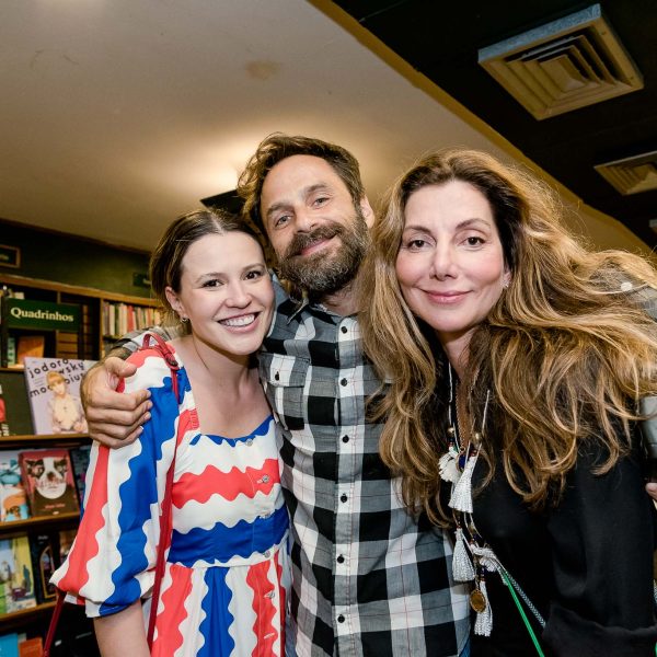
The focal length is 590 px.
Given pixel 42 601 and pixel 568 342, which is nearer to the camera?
pixel 568 342

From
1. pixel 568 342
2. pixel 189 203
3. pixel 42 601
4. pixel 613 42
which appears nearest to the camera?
pixel 568 342

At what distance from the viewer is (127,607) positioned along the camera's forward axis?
136 cm

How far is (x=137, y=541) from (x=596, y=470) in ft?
3.25

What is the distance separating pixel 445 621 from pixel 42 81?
271cm

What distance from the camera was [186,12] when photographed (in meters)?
2.26

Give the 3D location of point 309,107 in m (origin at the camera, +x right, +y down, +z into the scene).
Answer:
(-0.10, -1.14, 3.03)

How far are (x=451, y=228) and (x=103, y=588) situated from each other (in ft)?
3.61

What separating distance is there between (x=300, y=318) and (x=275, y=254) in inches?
12.6

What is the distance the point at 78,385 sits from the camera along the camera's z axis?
3740 millimetres

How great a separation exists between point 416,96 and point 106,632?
264 centimetres

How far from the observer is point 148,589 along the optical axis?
1.38m

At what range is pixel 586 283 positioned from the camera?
1274 mm

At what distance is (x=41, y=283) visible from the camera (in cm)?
477

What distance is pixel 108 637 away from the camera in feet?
4.43

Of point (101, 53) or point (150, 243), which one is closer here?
point (101, 53)

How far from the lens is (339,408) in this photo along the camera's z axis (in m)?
1.54

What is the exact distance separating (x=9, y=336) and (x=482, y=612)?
4356 millimetres

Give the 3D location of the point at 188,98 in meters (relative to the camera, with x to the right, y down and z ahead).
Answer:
(-0.68, -1.12, 2.86)

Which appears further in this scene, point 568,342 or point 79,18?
point 79,18

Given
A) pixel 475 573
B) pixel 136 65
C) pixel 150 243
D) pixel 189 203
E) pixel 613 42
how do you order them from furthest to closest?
1. pixel 150 243
2. pixel 189 203
3. pixel 136 65
4. pixel 613 42
5. pixel 475 573

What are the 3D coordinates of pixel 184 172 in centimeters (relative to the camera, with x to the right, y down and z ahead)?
(-92, -100, 376)

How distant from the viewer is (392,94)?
2928mm
